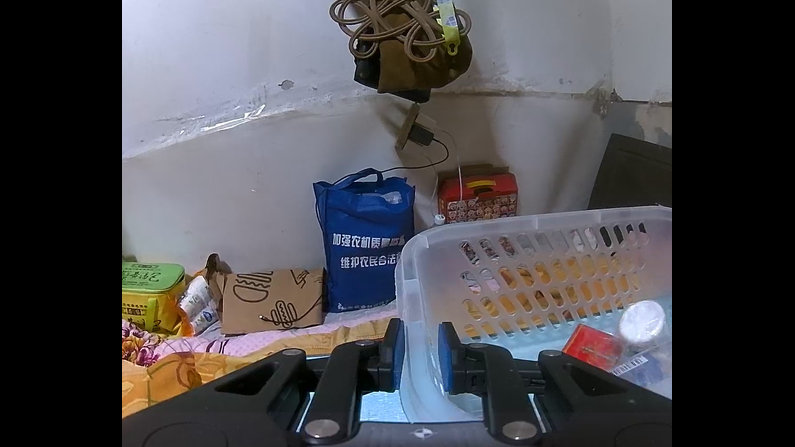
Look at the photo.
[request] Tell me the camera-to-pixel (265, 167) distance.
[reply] 892 mm
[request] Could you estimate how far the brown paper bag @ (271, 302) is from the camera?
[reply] 915 mm
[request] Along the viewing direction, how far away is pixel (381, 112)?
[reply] 931 mm
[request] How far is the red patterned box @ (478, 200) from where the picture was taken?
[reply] 1053 mm
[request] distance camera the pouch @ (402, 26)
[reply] 645 mm
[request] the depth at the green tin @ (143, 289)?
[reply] 729 mm
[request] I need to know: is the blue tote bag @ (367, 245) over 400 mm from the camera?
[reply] Yes
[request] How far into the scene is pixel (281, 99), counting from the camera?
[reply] 846 mm
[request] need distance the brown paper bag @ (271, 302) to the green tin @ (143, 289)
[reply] 406 mm
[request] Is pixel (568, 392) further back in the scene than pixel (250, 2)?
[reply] No
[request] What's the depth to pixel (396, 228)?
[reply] 887 mm
